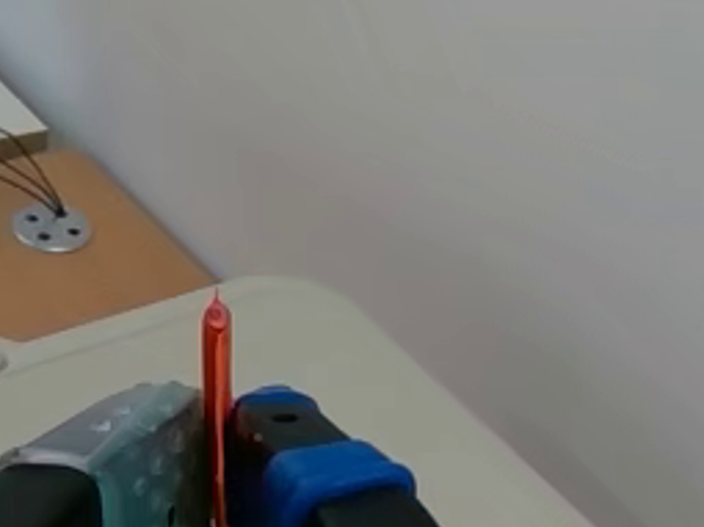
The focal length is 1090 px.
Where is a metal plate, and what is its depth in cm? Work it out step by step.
Pixel: (45, 230)
Endpoints: (12, 224), (91, 236)
Apparent size = √((91 − 12)² + (236 − 224)²) = 80 px
True size ≈ 7.5 cm
Distance from the camera = focal length × true size ÷ apparent size = 1090 × 7.5 ÷ 80 = 102.2 cm
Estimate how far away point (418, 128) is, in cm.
79.7
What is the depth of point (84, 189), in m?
1.099
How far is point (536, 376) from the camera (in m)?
0.793
